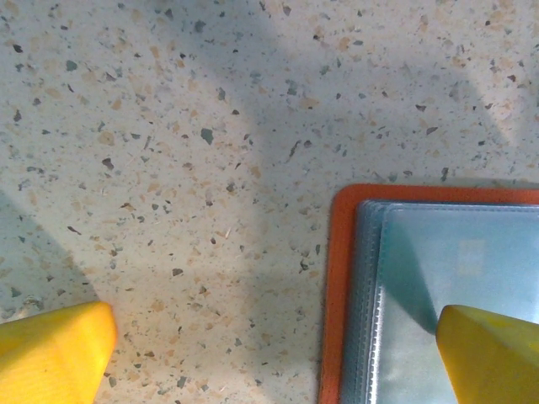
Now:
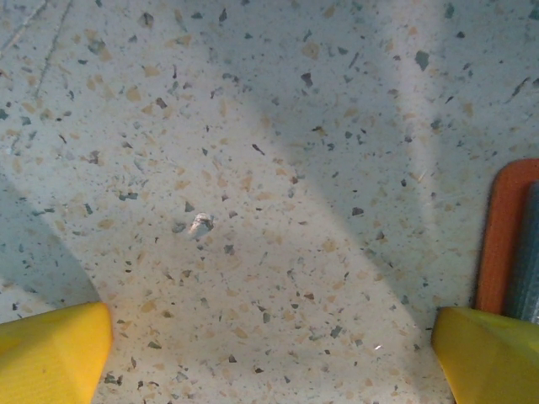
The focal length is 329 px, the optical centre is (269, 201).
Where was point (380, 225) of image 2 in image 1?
[200, 281]
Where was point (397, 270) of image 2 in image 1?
[225, 317]
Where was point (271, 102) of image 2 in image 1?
[78, 187]
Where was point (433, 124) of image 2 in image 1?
[228, 187]
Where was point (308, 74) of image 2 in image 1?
[108, 159]
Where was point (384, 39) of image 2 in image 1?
[170, 122]
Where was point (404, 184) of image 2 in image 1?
[214, 242]
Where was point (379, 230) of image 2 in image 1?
[200, 285]
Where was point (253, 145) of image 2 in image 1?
[69, 227]
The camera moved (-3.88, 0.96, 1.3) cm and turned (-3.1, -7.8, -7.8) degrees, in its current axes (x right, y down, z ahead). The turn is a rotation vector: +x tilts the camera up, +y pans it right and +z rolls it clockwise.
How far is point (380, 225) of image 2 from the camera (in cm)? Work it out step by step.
Same point in image 1: (200, 281)
Lens distortion: small
With the camera's turn undone = (200, 281) rotated by (3.1, 7.8, 7.8) degrees = (237, 254)
Disparity in x = 237 − 380 = -143 px
Pixels from centre = 237 − 269 = -32 px
Depth = (focal length × move right − pixels from centre × move ahead) ÷ disparity = (329 × (-3.88) − (-32) × 1.3) ÷ (-143) = (-1276.52 − (-41.6)) ÷ (-143) = -1234.92 ÷ (-143) = 8.6 cm
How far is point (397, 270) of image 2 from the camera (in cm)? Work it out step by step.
Same point in image 1: (225, 317)
Lens distortion: small
With the camera's turn undone = (225, 317) rotated by (3.1, 7.8, 7.8) degrees = (257, 292)
Disparity in x = 257 − 397 = -140 px
Pixels from centre = 257 − 269 = -12 px
Depth = (focal length × move right − pixels from centre × move ahead) ÷ disparity = (329 × (-3.88) − (-12) × 1.3) ÷ (-140) = (-1276.52 − (-15.6)) ÷ (-140) = -1260.92 ÷ (-140) = 9.0 cm
